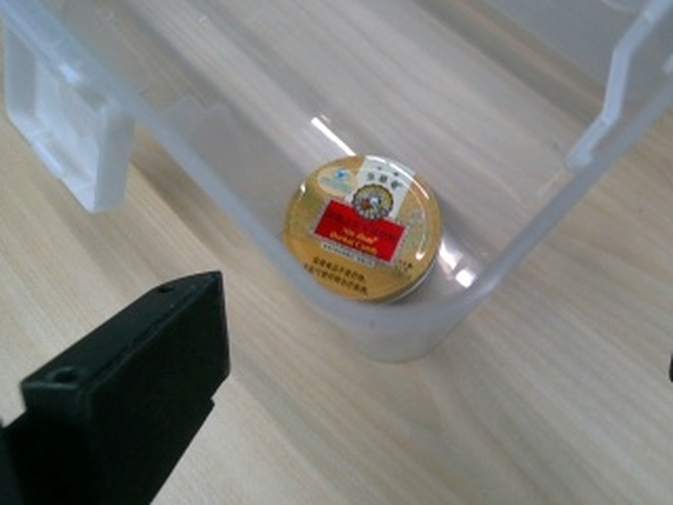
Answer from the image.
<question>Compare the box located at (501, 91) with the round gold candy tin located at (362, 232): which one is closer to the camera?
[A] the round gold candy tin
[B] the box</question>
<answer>[A] the round gold candy tin</answer>
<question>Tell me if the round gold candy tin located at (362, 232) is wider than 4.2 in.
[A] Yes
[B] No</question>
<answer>[B] No</answer>
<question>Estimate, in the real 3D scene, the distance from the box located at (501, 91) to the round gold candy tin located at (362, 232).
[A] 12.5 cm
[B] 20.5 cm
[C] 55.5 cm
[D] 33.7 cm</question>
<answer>[A] 12.5 cm</answer>
